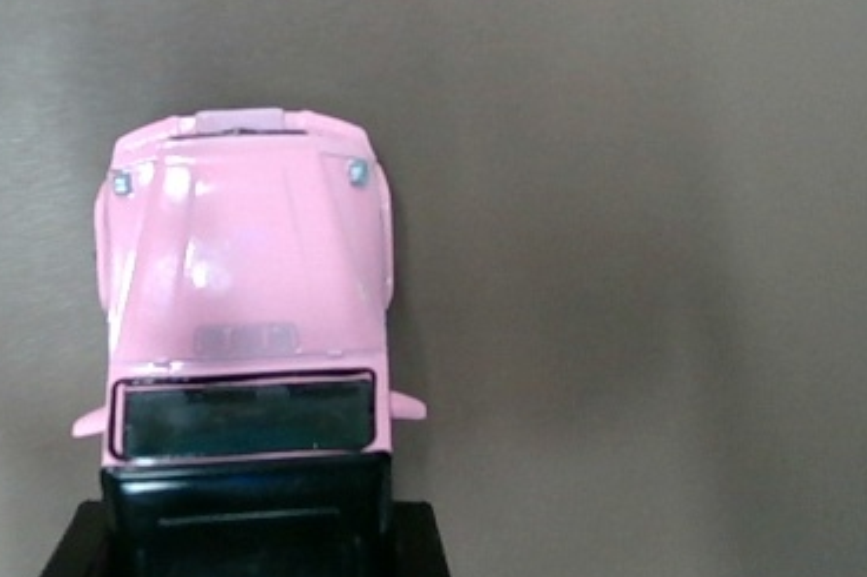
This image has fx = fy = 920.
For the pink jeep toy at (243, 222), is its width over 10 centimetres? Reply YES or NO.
NO
